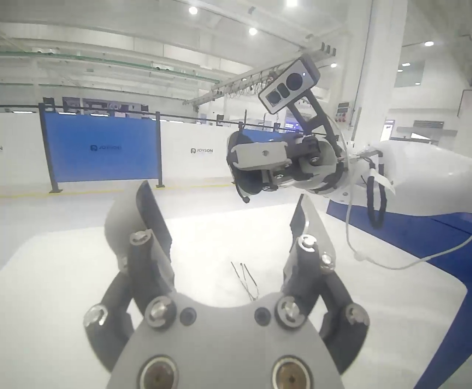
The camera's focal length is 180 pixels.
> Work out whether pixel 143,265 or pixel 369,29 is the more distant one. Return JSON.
{"result": "pixel 369,29"}
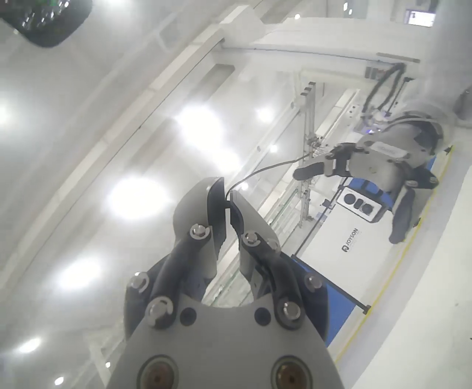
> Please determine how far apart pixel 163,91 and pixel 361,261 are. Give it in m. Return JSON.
{"result_m": 6.44}
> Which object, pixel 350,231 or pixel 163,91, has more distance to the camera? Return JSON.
{"result": "pixel 163,91"}
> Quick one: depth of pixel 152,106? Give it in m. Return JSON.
{"result_m": 5.38}
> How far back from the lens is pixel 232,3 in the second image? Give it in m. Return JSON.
{"result_m": 5.44}
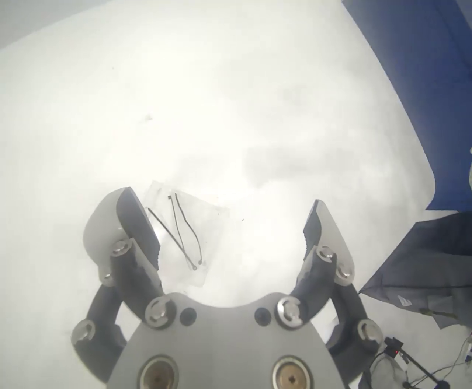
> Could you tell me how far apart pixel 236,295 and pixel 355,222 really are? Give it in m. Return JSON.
{"result_m": 0.24}
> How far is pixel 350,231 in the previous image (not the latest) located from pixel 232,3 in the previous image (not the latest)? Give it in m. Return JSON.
{"result_m": 7.68}
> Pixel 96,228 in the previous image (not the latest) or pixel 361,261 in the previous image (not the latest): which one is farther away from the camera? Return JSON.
{"result": "pixel 96,228 in the previous image (not the latest)"}
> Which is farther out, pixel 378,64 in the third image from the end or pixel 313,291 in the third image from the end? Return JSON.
{"result": "pixel 378,64 in the third image from the end"}
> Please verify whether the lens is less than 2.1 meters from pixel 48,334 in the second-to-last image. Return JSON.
{"result": false}
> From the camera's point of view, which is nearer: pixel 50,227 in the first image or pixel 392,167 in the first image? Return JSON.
{"result": "pixel 392,167 in the first image"}
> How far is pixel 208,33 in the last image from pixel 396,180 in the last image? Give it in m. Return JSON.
{"result_m": 0.44}
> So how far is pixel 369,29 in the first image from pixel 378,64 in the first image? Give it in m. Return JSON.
{"result_m": 0.77}
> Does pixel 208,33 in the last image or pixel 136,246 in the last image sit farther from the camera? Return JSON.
{"result": "pixel 208,33 in the last image"}
